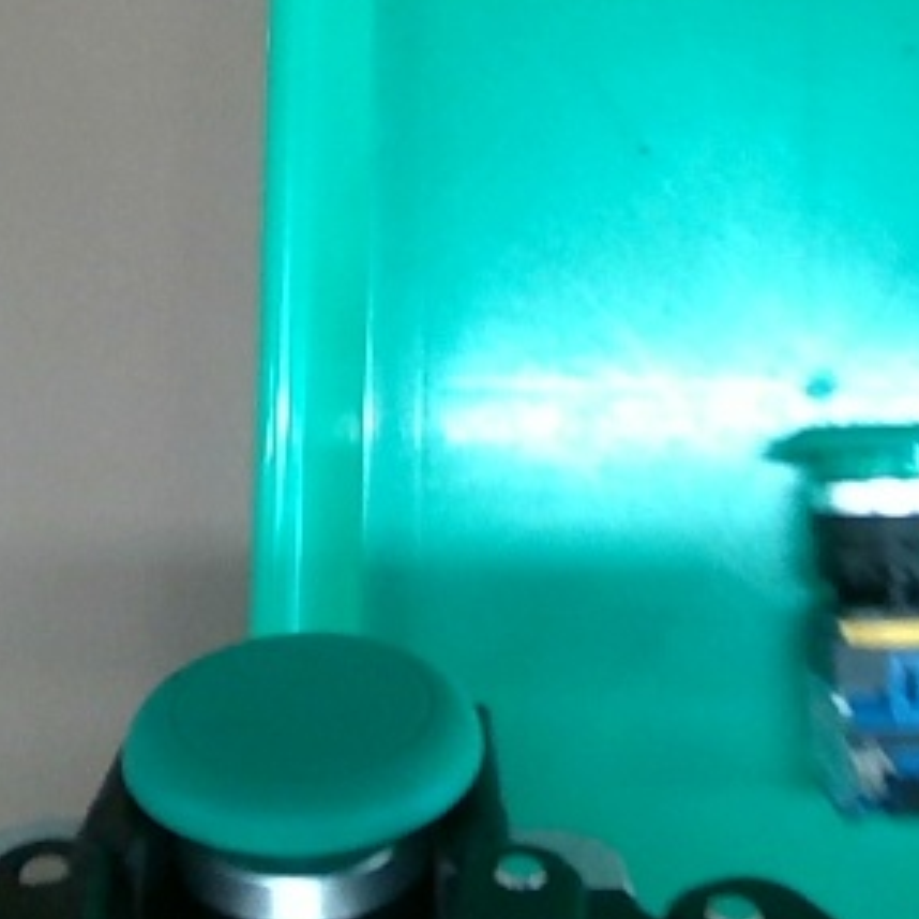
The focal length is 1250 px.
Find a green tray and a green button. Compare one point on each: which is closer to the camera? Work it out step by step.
Green tray: at (891, 33), depth ≈ 29.3 cm
Green button: at (300, 750), depth ≈ 12.9 cm
Depths: 12.9 < 29.3
Closer to the camera: green button
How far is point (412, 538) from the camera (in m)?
0.295
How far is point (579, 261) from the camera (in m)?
0.298
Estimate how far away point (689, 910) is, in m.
0.111
